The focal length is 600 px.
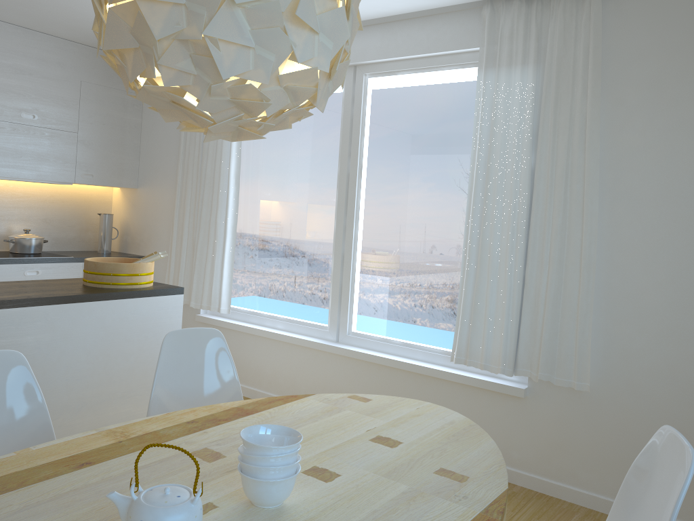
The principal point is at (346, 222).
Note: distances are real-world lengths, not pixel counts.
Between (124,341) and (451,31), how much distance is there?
8.49 ft

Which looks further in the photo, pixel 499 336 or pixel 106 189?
pixel 106 189

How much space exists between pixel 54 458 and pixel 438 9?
3.16 metres

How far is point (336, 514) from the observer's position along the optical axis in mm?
1395

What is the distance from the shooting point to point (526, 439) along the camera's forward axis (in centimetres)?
330

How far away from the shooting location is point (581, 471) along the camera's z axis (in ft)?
10.3

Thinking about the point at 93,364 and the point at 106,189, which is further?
the point at 106,189

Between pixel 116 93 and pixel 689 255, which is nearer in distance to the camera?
pixel 689 255

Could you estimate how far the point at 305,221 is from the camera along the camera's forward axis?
4407 mm

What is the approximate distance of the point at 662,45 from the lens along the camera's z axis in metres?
2.96

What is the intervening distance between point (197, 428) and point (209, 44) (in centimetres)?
123

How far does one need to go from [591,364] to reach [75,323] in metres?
2.62

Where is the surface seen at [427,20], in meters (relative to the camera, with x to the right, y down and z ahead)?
(0.51, -1.26, 3.75)

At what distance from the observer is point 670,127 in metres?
2.93

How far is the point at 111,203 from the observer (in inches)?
224

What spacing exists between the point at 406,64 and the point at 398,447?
2694 millimetres

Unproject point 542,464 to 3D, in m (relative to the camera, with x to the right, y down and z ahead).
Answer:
(1.06, 1.31, 3.25)

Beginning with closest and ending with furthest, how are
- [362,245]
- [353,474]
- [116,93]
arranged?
[353,474] → [362,245] → [116,93]

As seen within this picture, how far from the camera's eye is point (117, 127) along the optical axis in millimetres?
5273

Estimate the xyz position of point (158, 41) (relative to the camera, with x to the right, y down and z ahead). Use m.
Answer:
(-0.38, -0.36, 1.21)

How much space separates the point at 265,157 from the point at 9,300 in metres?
2.32

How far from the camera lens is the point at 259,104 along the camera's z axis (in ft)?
4.32

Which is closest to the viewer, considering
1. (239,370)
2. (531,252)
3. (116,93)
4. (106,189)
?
(531,252)
